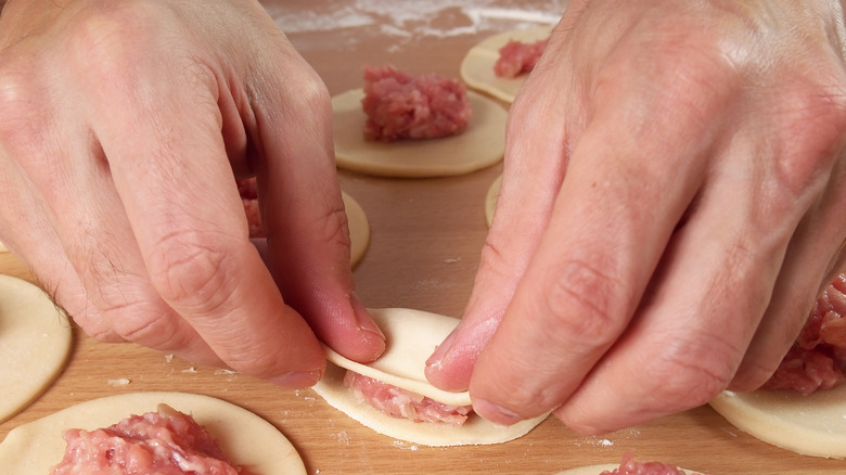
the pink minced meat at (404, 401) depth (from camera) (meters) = 0.278
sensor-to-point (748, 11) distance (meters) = 0.219
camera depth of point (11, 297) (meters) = 0.317
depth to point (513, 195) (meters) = 0.245
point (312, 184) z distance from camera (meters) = 0.258
